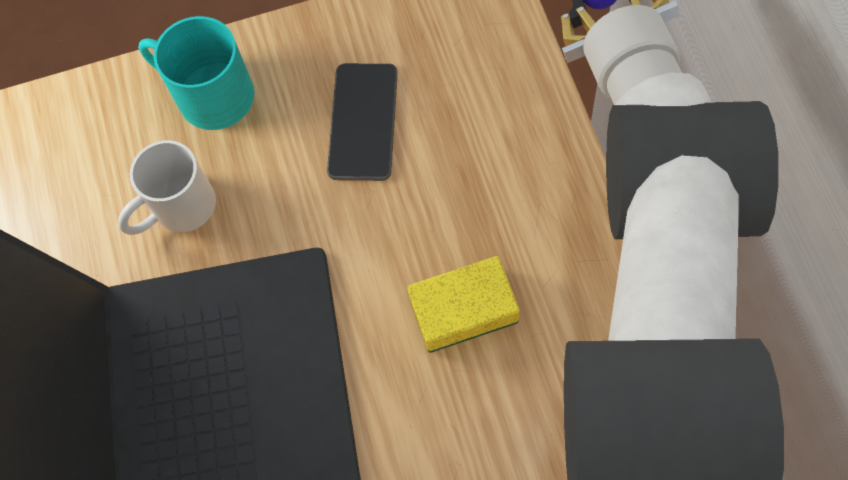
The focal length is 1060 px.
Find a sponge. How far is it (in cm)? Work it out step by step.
Location: (463, 304)
Edge pixels: (417, 320), (510, 288)
Span in the image = √((510 − 417)² + (320 − 288)²) = 98 px
Physical span ≈ 9.9 cm
Distance from the camera = focal length × physical span ÷ span in the image = 1060 × 9.9 ÷ 98 = 107.1 cm
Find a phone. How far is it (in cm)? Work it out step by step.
Location: (363, 122)
Edge pixels: (332, 119), (394, 123)
Span in the image = √((394 − 332)² + (123 − 119)²) = 62 px
Physical span ≈ 7.0 cm
Distance from the camera = focal length × physical span ÷ span in the image = 1060 × 7.0 ÷ 62 = 119.7 cm
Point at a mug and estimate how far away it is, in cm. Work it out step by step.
Location: (198, 63)
Edge pixels: (173, 24), (238, 121)
Span in the image = √((238 − 173)² + (121 − 24)²) = 117 px
Physical span ≈ 12.6 cm
Distance from the camera = focal length × physical span ÷ span in the image = 1060 × 12.6 ÷ 117 = 114.2 cm
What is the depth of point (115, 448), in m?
1.05
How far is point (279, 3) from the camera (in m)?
2.32
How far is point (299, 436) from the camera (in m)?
1.04
